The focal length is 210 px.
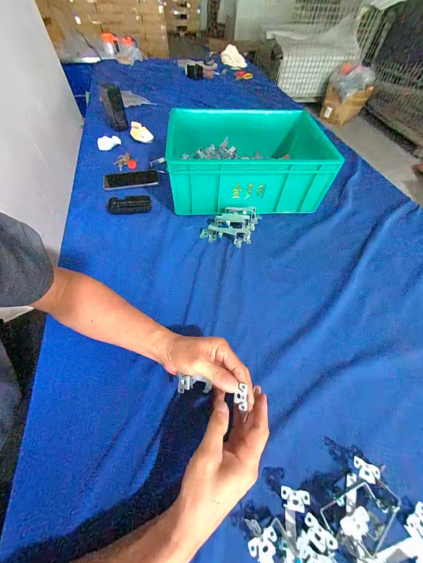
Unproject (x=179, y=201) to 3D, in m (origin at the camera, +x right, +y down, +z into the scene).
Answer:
(-0.080, -0.203, 0.525)

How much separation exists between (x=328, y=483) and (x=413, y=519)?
0.283 feet

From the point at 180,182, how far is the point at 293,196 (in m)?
0.290

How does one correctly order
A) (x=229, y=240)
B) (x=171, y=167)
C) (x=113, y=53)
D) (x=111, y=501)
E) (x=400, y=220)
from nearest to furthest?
(x=111, y=501)
(x=171, y=167)
(x=229, y=240)
(x=400, y=220)
(x=113, y=53)

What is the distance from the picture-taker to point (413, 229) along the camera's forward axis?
55.7 centimetres

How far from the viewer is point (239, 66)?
1.341 meters

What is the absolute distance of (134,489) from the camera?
27.1 cm

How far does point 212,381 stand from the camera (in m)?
0.276

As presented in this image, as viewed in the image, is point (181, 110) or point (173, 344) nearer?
point (173, 344)

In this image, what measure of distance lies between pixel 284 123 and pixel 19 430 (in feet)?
2.985

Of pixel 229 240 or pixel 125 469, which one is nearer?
pixel 125 469

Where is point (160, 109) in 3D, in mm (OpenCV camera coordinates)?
(-237, -799, 965)

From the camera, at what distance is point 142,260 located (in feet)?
1.847

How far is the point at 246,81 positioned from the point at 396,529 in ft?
5.974

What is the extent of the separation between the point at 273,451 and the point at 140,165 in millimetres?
810

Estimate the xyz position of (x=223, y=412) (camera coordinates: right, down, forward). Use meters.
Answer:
(0.015, 0.168, 0.266)

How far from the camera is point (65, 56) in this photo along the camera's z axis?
57.60 inches

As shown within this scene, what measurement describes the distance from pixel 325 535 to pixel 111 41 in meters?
2.317

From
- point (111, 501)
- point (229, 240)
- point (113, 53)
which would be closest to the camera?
point (111, 501)

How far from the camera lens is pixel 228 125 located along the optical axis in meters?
0.637

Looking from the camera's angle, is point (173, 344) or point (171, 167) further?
point (171, 167)

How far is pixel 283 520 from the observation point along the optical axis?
259mm

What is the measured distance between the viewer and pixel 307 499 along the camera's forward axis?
0.814 ft
